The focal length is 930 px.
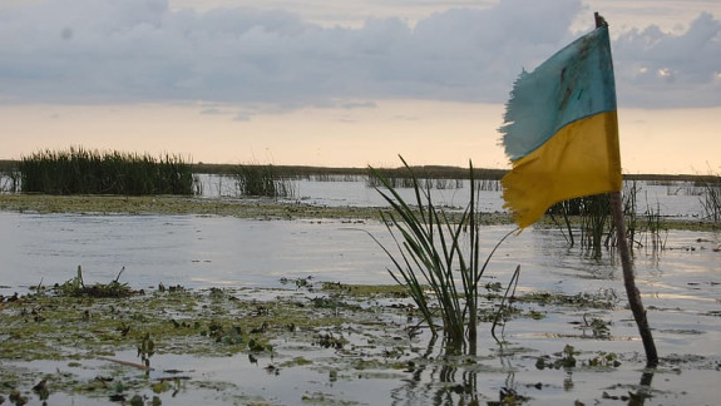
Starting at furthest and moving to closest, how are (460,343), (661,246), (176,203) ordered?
1. (176,203)
2. (661,246)
3. (460,343)

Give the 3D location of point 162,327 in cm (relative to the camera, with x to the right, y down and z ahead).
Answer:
(-175, 110, 819)

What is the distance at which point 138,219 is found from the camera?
22.9 m

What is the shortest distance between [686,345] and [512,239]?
38.8ft

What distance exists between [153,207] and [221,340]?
20.3 m

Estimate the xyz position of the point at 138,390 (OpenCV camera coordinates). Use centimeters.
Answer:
(-143, 121, 598)

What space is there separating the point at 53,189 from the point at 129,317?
26226 mm

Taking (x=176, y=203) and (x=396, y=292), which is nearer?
(x=396, y=292)

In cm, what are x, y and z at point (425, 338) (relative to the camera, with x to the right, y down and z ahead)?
(56, 116, 795)

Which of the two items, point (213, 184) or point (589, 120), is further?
point (213, 184)

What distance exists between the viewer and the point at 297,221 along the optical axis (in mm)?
23694

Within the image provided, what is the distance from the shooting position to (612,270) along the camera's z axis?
14254mm

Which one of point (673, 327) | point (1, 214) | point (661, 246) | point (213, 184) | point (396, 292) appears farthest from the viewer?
point (213, 184)

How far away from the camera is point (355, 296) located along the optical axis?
10673mm

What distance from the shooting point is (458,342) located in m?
7.49

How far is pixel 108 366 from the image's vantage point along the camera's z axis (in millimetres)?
6646

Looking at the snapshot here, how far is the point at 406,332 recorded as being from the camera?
8248 millimetres

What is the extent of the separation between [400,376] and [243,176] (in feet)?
108

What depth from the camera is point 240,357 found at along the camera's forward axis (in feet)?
23.2

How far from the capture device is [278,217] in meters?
24.7

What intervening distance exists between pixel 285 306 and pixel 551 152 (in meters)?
4.15

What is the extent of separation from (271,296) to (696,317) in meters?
4.58
